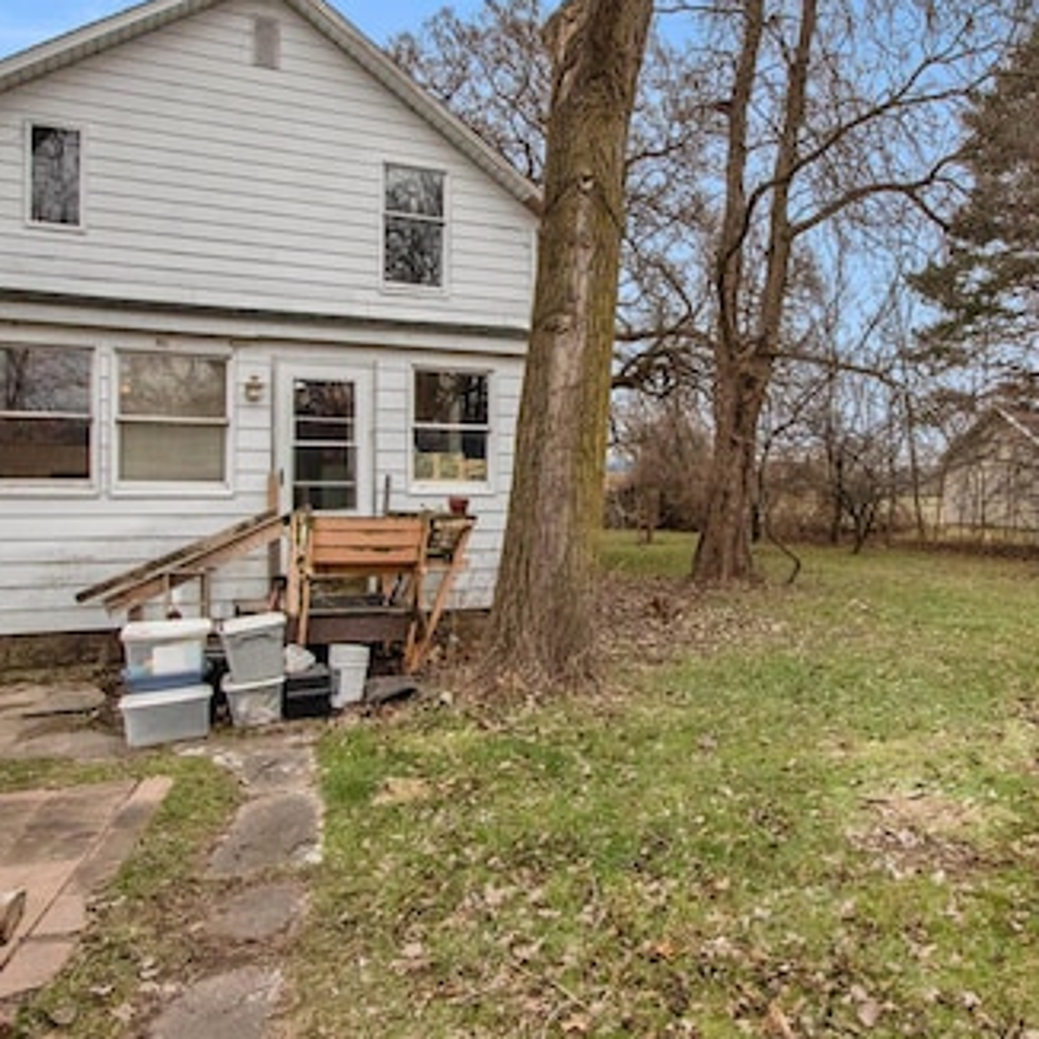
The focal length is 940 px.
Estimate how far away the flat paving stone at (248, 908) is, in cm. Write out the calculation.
Edge pixels: (203, 930), (304, 897)
Actual size: about 41.5 cm
Size in the image = sqrt((304 - 203)^2 + (930 - 897)^2) = 106 px
Distance from the camera = focal length * actual size / size in the image = 940 * 41.5 / 106 = 368.0 cm
